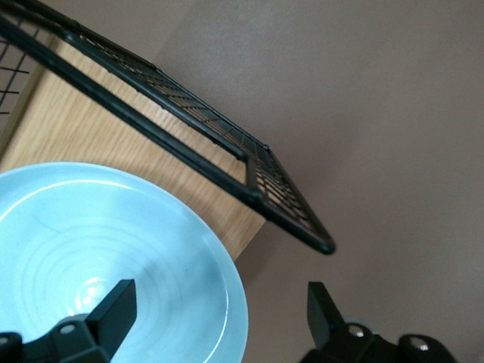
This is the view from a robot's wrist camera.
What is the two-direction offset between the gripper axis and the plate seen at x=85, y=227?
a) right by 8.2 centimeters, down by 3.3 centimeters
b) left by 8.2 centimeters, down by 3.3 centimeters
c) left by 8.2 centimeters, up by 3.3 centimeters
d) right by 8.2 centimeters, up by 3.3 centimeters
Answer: c)
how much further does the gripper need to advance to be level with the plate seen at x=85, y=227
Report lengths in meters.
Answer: 0.010 meters
